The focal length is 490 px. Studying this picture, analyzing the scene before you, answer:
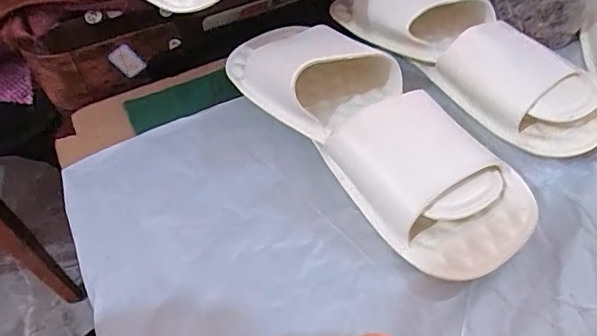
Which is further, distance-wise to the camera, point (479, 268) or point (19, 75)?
point (19, 75)

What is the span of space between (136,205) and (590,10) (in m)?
0.486

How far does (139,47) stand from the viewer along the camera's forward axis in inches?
18.48

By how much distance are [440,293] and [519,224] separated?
0.072 metres

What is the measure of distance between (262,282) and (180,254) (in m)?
0.064

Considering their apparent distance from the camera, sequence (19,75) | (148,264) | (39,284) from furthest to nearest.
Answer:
(39,284), (19,75), (148,264)

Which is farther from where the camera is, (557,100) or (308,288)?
(557,100)

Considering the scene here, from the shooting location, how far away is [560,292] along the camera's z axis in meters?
0.321

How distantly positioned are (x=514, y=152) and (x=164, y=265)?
0.944 feet

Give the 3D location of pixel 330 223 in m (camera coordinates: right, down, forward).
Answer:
(0.024, 0.041, 0.366)

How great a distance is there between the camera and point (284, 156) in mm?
408

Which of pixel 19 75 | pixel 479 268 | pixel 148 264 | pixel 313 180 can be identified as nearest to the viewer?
pixel 479 268

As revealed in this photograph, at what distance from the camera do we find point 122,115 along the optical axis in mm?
465

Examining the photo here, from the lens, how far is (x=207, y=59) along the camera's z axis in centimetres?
50.7

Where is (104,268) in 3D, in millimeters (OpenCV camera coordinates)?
(-137, 71, 347)

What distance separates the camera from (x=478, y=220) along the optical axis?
34.3 centimetres

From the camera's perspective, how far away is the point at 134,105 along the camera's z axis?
46.7cm

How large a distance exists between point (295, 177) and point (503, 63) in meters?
0.198

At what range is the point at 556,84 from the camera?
405 mm

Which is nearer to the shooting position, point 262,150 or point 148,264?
point 148,264

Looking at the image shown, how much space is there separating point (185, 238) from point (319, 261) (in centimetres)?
10.0

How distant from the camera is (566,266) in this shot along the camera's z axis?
333 mm

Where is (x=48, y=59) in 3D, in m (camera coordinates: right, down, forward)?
(-0.223, -0.097, 0.438)
